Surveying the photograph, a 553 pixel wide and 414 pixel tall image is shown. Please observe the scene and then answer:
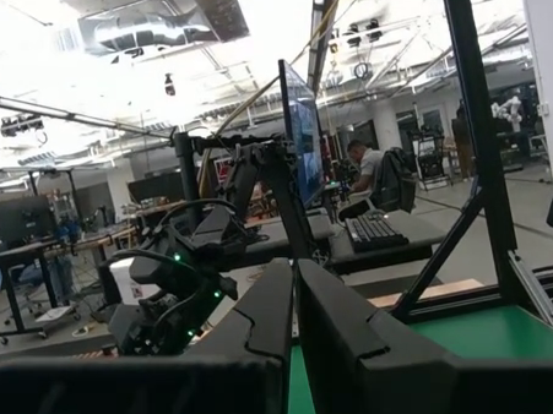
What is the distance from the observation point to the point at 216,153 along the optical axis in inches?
53.64

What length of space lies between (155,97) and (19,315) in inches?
122.83

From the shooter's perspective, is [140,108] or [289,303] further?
[140,108]

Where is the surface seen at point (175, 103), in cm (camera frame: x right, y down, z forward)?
(-138.8, -142.5, 538.8)

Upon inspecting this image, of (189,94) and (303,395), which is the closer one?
(303,395)

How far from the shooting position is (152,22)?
12.477 ft

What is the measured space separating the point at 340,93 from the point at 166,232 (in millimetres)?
5540

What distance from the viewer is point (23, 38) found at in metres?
3.679

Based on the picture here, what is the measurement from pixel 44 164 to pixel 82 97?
1.102m

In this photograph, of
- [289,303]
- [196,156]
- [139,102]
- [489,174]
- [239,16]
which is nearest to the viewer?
[289,303]

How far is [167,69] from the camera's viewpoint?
17.193ft

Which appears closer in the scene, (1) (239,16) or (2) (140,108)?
(1) (239,16)

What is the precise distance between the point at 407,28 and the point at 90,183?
192.96 inches

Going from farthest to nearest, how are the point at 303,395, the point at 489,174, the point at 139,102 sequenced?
1. the point at 139,102
2. the point at 489,174
3. the point at 303,395

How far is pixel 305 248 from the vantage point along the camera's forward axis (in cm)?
78.4

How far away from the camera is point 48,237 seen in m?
4.266

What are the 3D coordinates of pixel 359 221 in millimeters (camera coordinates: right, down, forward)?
(309, 53, 1504)

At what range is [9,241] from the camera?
4005 mm

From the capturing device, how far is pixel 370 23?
210.56 inches

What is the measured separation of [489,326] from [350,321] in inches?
30.16

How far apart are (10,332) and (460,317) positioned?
470.6 centimetres

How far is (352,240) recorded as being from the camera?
1252 mm

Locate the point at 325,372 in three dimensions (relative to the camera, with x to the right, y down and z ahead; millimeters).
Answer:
(9, 32, 77)
